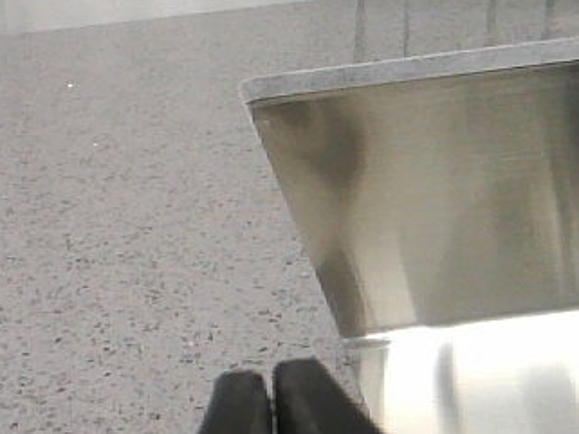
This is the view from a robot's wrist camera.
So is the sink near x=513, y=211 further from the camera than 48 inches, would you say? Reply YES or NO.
NO.

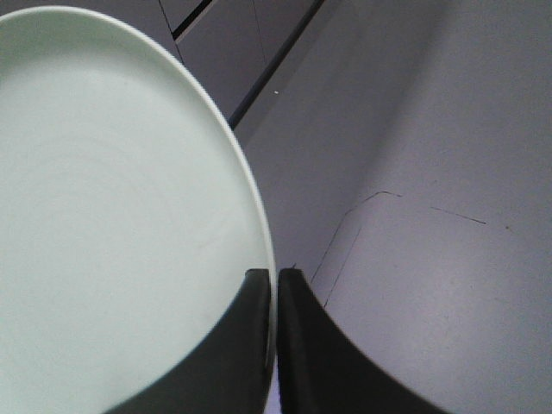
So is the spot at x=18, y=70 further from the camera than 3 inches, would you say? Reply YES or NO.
YES.

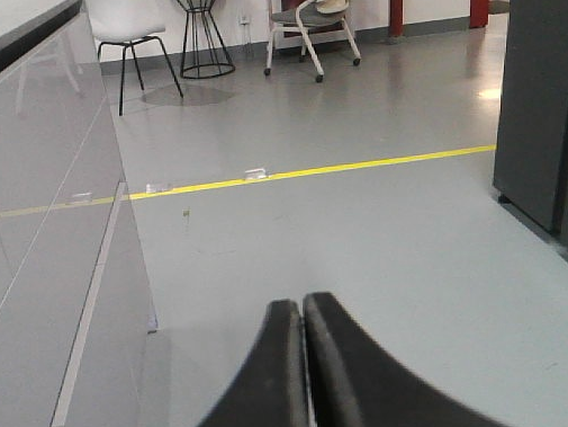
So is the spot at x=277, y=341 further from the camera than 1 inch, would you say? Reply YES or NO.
YES.

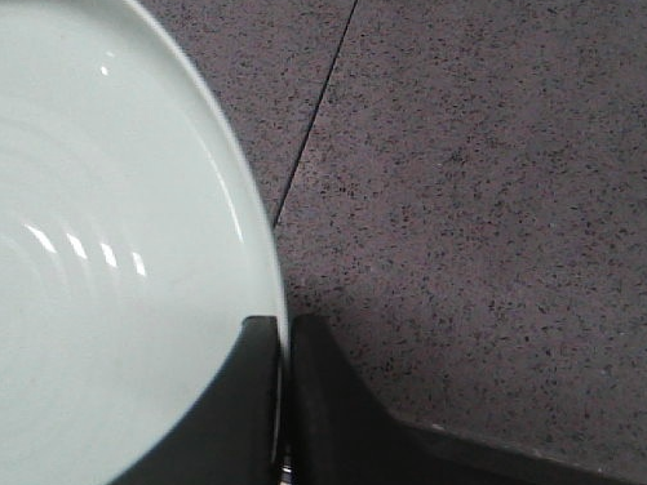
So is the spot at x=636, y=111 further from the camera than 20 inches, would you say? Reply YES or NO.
NO.

